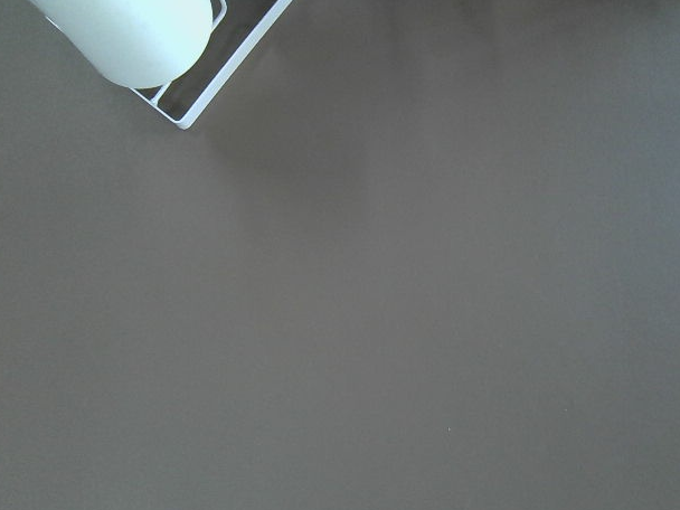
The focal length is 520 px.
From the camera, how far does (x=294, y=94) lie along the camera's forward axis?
14.47 inches

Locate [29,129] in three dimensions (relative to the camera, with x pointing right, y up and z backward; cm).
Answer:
(-22.6, 9.1, -38.0)

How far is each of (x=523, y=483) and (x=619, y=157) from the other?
22.5 cm

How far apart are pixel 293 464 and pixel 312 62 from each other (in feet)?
0.910

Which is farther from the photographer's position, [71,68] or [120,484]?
[71,68]

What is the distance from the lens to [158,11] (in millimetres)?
258

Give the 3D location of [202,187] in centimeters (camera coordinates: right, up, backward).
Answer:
(-9.6, 4.7, -36.7)

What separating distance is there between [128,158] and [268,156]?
0.101m

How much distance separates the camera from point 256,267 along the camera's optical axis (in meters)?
0.359

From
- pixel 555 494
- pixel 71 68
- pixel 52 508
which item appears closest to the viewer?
pixel 555 494

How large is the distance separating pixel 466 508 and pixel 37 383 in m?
0.305

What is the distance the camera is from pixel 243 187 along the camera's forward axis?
0.365 meters

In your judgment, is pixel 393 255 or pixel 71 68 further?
pixel 71 68

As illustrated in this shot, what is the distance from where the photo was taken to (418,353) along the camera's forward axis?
347 millimetres

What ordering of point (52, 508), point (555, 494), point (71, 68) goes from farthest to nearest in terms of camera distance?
point (71, 68)
point (52, 508)
point (555, 494)

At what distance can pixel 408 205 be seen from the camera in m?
0.355

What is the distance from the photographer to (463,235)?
0.351 meters

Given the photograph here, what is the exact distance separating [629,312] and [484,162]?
0.448 feet

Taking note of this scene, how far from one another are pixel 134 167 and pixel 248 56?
11.3 cm

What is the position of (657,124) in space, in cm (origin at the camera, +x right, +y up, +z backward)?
(21.3, 8.7, -34.7)

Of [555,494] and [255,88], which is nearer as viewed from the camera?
[555,494]

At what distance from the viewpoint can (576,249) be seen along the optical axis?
345 mm

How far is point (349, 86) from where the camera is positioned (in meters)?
0.365
